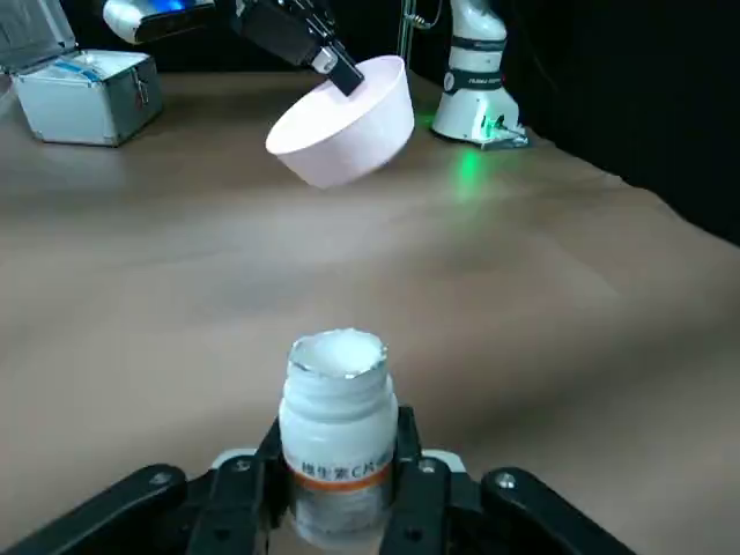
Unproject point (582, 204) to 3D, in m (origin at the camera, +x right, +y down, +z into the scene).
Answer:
(0.376, -0.143, 0.798)

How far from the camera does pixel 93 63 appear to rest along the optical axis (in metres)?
0.871

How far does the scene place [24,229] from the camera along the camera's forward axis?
612 mm

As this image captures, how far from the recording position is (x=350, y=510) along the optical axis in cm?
11.9

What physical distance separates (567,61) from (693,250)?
1.646ft

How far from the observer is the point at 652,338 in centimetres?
52.4

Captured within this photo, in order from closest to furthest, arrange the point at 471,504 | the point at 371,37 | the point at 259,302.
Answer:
the point at 471,504 → the point at 259,302 → the point at 371,37

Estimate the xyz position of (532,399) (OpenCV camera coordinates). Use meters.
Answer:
(0.157, 0.114, 0.439)

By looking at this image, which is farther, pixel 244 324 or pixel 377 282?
pixel 377 282

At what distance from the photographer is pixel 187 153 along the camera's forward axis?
0.857 m

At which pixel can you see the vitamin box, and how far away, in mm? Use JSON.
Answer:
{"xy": [338, 399], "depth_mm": 110}

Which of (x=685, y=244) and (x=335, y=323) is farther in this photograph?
(x=685, y=244)

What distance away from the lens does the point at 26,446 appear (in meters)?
0.362

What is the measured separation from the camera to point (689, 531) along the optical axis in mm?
346

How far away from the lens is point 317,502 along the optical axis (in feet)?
0.389

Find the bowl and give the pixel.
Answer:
[343, 121]

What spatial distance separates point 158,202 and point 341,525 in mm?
685

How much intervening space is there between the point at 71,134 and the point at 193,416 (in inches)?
28.36

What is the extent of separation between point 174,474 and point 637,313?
23.27 inches
